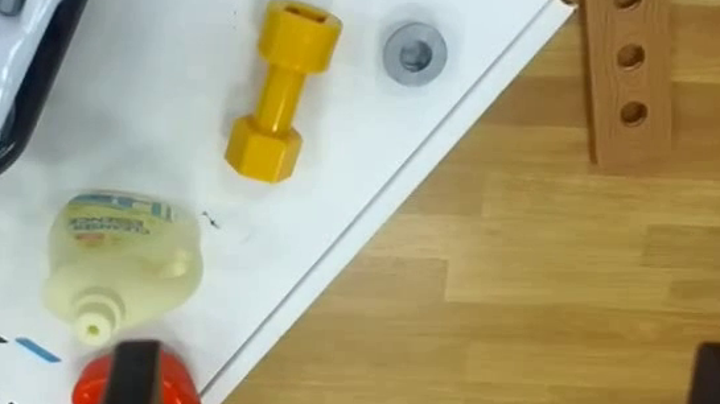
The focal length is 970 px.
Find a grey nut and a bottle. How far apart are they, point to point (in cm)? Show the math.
Grey nut: pixel (415, 52), depth ≈ 38.0 cm
Bottle: pixel (122, 236), depth ≈ 36.5 cm
Offset across the image ≈ 13.5 cm
Depth offset = 38.0 - 36.5 = 1.5 cm
Total distance = sqrt(offset across the image^2 + depth offset^2) = sqrt(13.5^2 + 1.5^2) = 13.6 cm
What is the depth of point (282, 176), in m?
0.383
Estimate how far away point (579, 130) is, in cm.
51.1
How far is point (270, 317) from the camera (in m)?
0.438
